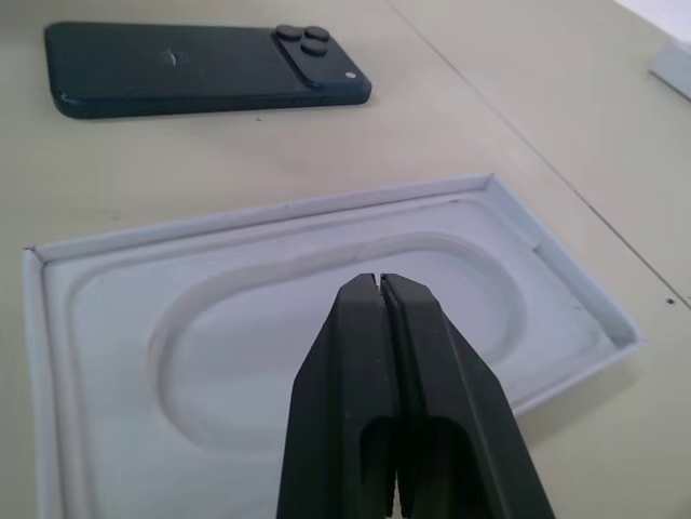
The photo places the point at (501,332) at a depth of 164 millimeters.
The photo places the point at (125,256) at a depth of 137 millimeters.
The photo places the point at (219,273) at a depth of 142 millimeters.
